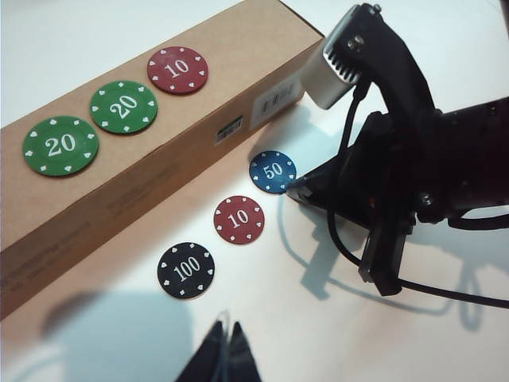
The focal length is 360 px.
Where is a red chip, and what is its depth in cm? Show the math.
Location: (238, 219)
Endpoints: (213, 220), (264, 220)
Size in pixels = 264 − 213 = 51 px
Real size ≈ 3.8 cm
Depth = focal length × real size / size in pixels = 360 × 3.8 / 51 = 26.8 cm
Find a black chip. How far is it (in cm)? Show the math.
Location: (187, 270)
Endpoints: (157, 270), (213, 270)
Size in pixels = 213 − 157 = 56 px
Real size ≈ 3.8 cm
Depth = focal length × real size / size in pixels = 360 × 3.8 / 56 = 24.4 cm
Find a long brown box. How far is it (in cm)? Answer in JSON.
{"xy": [120, 158], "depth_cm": 20.5}
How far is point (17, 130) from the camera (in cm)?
20.1
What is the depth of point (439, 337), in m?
0.259
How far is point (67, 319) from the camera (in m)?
0.226
